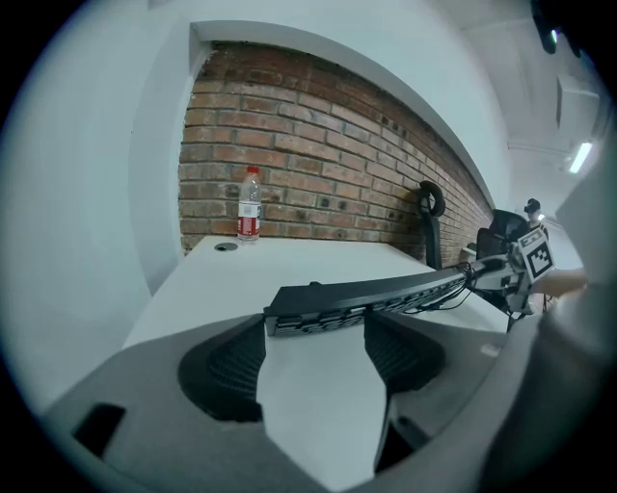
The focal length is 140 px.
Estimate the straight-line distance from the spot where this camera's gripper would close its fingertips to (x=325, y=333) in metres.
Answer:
0.103

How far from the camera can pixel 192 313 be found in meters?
0.166

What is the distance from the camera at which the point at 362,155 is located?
1.654 feet

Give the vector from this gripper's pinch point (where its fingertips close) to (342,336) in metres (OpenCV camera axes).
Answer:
(0.035, 0.075, 0.072)

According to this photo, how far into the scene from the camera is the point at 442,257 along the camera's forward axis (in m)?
1.042

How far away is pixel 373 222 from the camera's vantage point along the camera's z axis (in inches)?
24.99

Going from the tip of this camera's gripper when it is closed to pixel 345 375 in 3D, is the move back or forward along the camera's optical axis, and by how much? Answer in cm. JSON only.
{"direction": "forward", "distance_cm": 2.1}

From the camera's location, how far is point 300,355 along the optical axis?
0.488 ft

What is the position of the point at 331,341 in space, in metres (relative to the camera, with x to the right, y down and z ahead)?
(0.026, 0.130, 0.173)

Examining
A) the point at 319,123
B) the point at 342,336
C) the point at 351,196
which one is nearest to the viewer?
the point at 342,336

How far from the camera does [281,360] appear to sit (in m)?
0.139

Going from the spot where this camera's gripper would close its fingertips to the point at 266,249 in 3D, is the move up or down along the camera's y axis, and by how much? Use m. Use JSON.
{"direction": "up", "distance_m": 0.038}

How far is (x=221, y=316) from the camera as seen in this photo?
0.582 ft

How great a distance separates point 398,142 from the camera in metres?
0.532

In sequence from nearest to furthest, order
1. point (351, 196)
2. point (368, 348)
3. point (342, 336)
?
1. point (368, 348)
2. point (342, 336)
3. point (351, 196)

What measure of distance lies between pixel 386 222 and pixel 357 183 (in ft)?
0.847

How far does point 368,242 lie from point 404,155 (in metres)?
0.461

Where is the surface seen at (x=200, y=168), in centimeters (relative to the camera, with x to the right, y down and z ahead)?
(-34.2, -23.3, 35.3)

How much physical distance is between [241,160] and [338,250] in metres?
0.434

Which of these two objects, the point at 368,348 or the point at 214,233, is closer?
the point at 368,348

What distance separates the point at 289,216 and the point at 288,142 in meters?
0.246

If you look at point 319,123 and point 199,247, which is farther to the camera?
point 319,123

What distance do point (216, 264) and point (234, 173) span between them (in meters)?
0.285

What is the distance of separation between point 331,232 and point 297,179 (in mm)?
242

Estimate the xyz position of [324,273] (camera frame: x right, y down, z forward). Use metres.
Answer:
(0.030, 0.069, 0.339)

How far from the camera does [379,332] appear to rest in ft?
0.222
